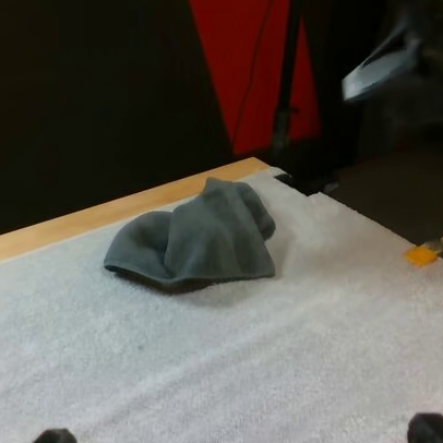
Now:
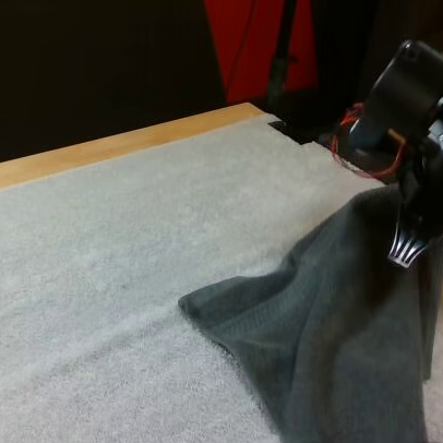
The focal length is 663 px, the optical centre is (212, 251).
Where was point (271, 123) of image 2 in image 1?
[277, 177]
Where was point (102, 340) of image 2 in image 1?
[120, 404]
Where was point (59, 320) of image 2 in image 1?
[77, 385]
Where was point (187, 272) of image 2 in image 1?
[201, 330]
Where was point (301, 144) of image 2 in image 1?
[308, 196]
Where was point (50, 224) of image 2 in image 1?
[66, 288]
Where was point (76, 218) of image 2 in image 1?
[91, 281]
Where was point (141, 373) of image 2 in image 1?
[160, 436]
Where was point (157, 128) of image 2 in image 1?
[167, 187]
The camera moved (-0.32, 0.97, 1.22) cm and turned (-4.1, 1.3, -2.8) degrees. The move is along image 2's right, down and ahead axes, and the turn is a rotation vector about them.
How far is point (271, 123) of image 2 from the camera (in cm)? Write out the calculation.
Same point in image 1: (277, 177)
Lens distortion: small
Corrected for the turn = (277, 177) rotated by (4.1, -1.3, 2.8) degrees = (267, 132)
Parallax in y = 132 - 123 = 9 px, too small to triangulate
Depth by eye: about 94.3 cm
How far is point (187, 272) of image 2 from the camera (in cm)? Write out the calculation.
Same point in image 1: (201, 330)
Lens distortion: small
Corrected for the turn = (201, 330) rotated by (4.1, -1.3, 2.8) degrees = (183, 281)
Parallax in y = 281 - 272 = 9 px, too small to triangulate
Depth by eye: about 64.1 cm
